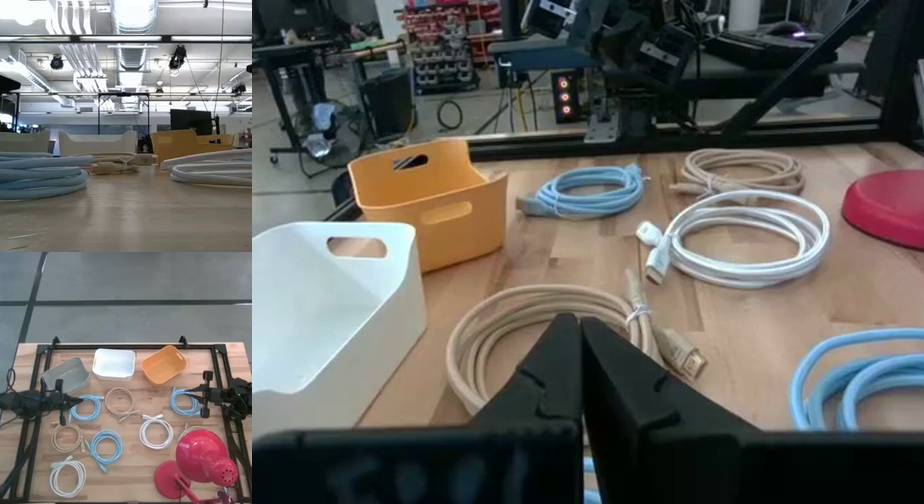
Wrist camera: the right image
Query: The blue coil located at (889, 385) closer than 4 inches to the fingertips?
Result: no
